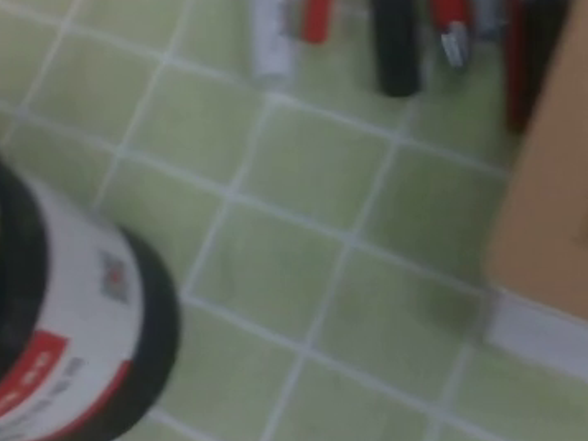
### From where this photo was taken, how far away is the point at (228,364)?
Depth: 323 mm.

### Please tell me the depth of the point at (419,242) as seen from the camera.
Somewhere near 315 mm.

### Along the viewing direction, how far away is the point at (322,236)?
Maybe 327 mm.

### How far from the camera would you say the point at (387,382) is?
It's about 304 mm away.

